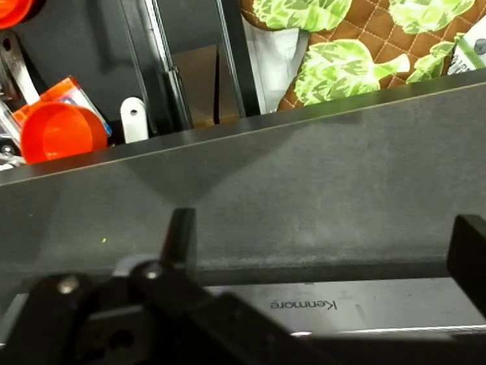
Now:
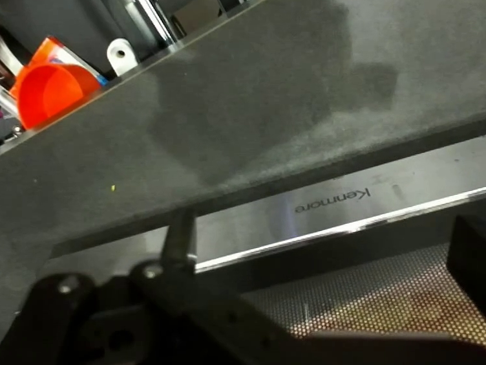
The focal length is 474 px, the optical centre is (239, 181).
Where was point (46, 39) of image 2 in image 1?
[67, 79]
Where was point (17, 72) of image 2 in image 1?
[30, 101]
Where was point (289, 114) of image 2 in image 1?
[282, 218]
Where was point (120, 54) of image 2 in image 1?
[133, 112]
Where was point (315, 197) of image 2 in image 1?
[288, 297]
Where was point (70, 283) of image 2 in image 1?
on the gripper
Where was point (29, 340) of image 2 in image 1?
on the gripper
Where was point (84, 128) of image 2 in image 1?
[97, 182]
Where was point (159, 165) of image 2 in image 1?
[154, 231]
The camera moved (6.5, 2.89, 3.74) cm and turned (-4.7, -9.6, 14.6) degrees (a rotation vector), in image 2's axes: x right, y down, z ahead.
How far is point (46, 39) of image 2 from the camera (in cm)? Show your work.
In image 1: (67, 79)
Lens distortion: small
Without the rotation = (67, 79) rotated by (4.7, 9.6, -14.6) degrees = (126, 80)
Disparity in x = 126 - 46 = 80 px
Pixels from centre = 126 - 239 = -113 px
Depth = (focal length * move right - pixels from centre * move ahead) / disparity = (474 * 6.5 - (-113) * 3.74) / 80 = (3081 - (-422.62)) / 80 = 3503.62 / 80 = 43.8 cm
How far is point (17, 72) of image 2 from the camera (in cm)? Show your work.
In image 1: (30, 101)
Lens distortion: small
Without the rotation = (30, 101) rotated by (4.7, 9.6, -14.6) degrees = (99, 110)
Disparity in x = 99 - 17 = 82 px
Pixels from centre = 99 - 239 = -140 px
Depth = (focal length * move right - pixels from centre * move ahead) / disparity = (474 * 6.5 - (-140) * 3.74) / 82 = (3081 - (-523.6)) / 82 = 3604.6 / 82 = 44.0 cm
